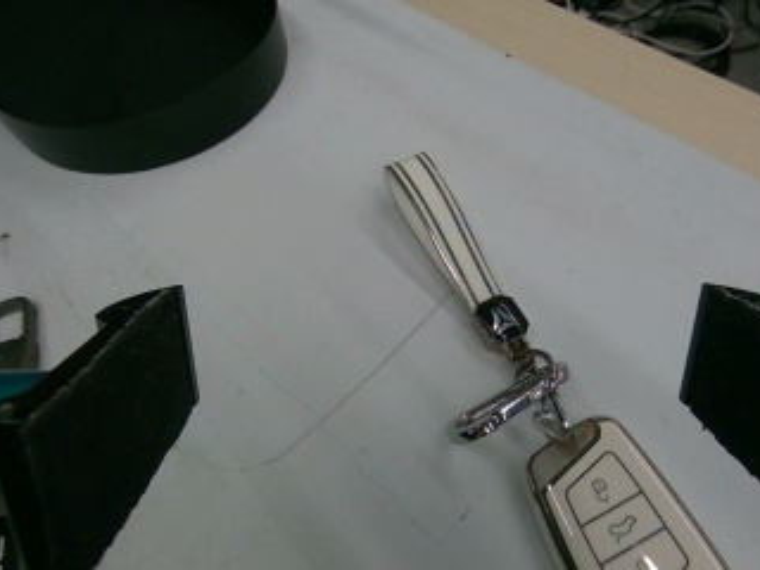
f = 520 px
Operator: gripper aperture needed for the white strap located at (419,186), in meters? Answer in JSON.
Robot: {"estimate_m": 0.019}
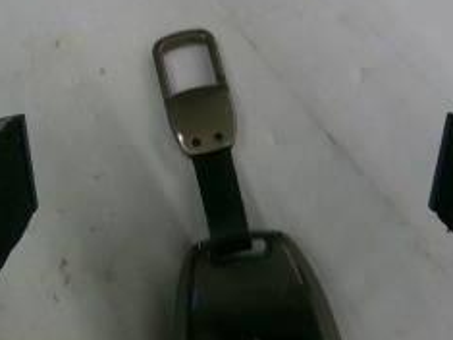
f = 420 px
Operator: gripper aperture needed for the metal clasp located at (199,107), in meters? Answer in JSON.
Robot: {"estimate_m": 0.019}
